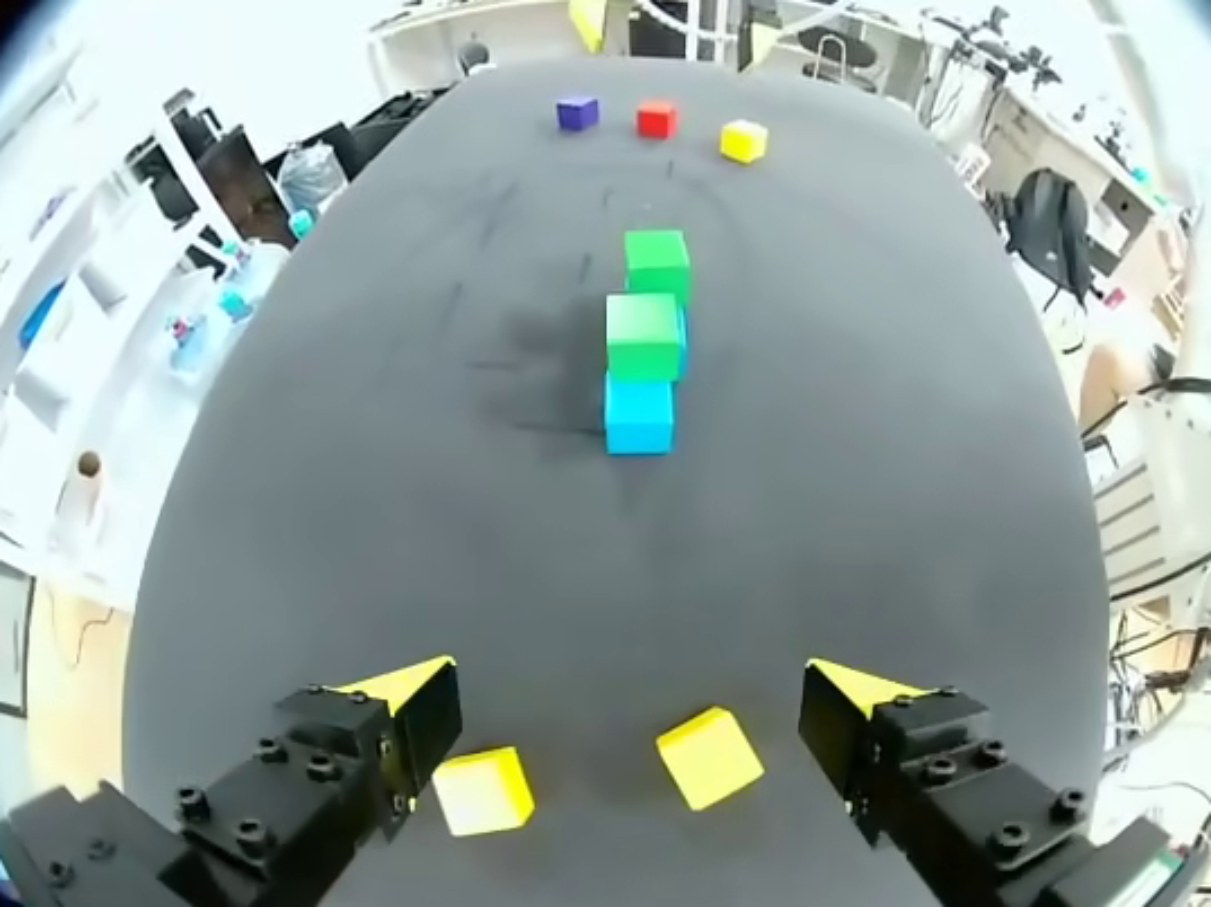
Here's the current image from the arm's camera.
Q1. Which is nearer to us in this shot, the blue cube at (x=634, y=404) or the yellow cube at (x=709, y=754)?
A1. the yellow cube

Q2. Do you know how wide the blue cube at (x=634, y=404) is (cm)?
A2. 3.0 cm

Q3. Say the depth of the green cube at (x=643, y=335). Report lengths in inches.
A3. 7.4 in

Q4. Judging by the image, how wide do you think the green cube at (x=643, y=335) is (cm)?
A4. 3.0 cm

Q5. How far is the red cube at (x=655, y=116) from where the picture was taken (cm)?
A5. 34.2 cm

